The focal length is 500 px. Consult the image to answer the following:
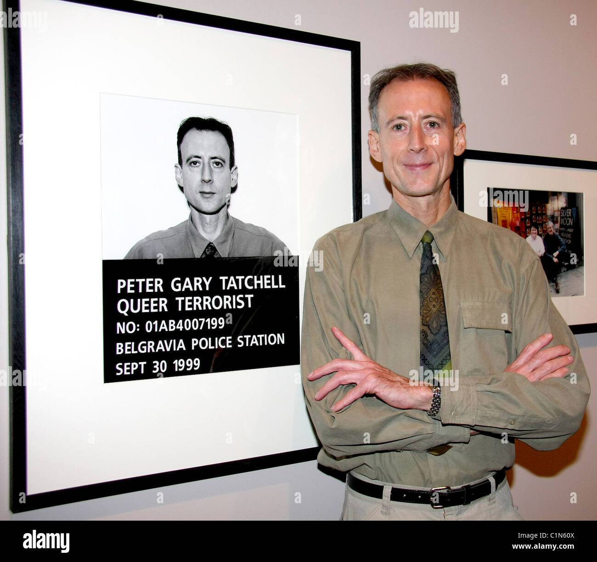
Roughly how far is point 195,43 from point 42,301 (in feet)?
2.46

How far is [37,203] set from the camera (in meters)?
1.13

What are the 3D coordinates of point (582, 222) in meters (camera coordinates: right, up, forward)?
(1.07, 0.22, 1.86)

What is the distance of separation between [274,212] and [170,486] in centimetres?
79

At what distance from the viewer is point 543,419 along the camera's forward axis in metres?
1.13

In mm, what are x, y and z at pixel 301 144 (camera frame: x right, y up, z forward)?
(7, 389, 1414)

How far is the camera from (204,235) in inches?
51.3

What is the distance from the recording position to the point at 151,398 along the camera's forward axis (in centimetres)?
125

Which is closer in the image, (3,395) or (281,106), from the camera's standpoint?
(3,395)

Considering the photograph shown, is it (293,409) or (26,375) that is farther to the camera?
(293,409)

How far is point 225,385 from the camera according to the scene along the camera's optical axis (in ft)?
4.34

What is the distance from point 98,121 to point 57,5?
26cm

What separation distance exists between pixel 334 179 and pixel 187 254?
495 mm

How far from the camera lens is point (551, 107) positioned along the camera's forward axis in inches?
72.5

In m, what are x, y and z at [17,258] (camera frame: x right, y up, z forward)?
(-0.63, 0.05, 1.12)

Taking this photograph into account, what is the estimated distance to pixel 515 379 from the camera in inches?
45.3

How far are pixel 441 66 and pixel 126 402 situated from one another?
4.68 feet

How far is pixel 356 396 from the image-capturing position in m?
1.12

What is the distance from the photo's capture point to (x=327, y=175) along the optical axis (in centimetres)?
146

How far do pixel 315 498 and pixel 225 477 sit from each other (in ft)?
0.98

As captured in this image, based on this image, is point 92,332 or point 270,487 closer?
point 92,332

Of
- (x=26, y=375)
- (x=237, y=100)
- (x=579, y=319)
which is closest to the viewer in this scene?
(x=26, y=375)

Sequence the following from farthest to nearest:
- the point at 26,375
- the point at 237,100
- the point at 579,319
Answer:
the point at 579,319 → the point at 237,100 → the point at 26,375
